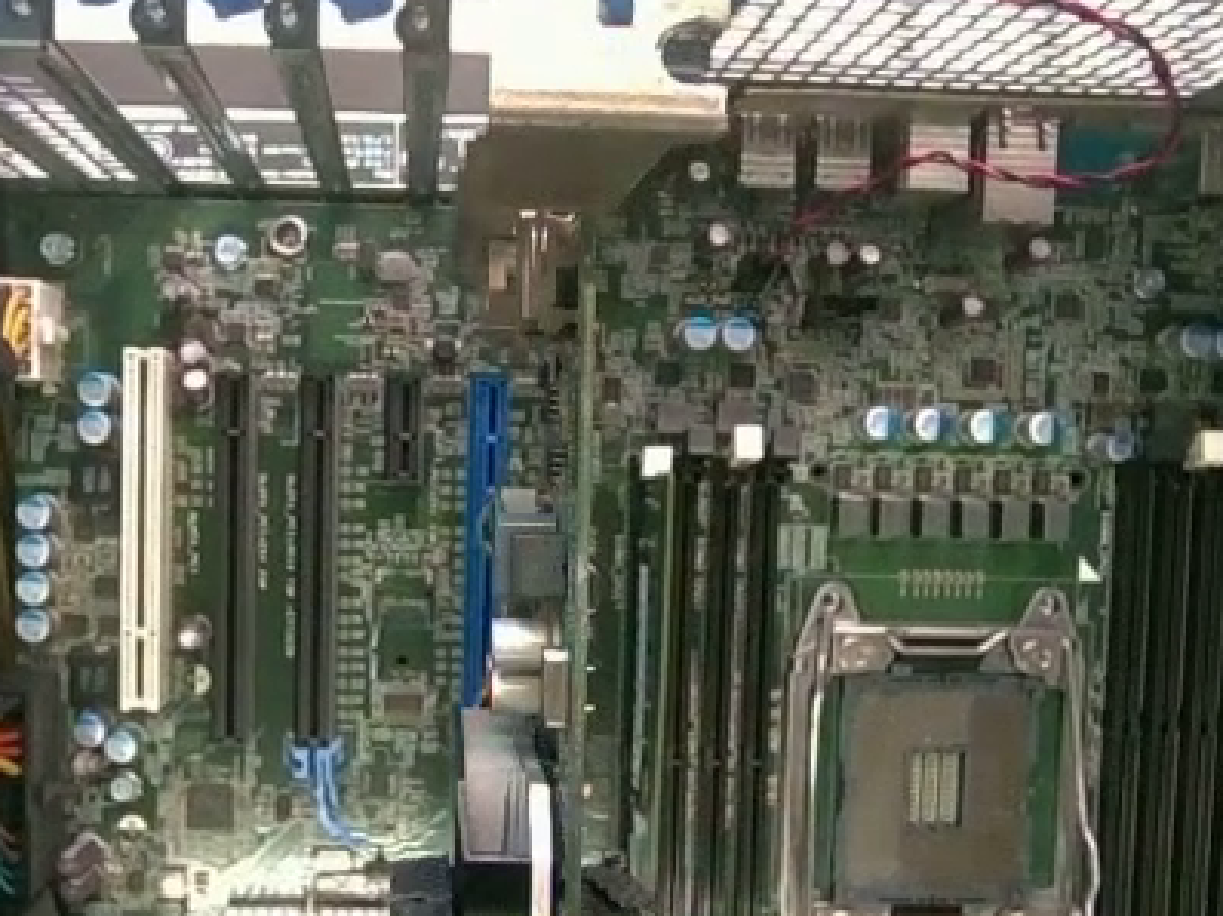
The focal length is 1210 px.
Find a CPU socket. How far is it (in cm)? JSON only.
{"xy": [938, 843], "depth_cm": 30.5}
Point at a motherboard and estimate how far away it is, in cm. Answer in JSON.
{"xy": [837, 459], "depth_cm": 30.1}
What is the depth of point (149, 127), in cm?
23.6
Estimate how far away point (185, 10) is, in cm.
18.5
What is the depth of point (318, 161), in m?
0.261
